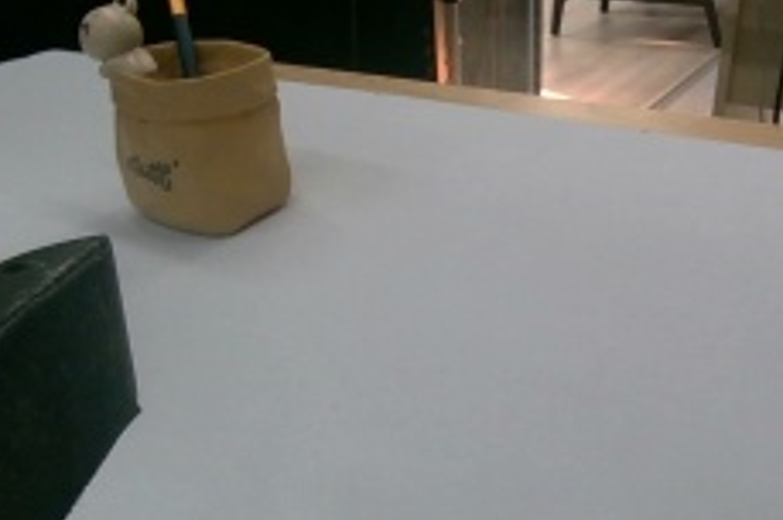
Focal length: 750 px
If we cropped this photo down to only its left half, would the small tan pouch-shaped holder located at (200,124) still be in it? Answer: yes
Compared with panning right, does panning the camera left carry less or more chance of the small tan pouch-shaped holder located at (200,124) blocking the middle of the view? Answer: more
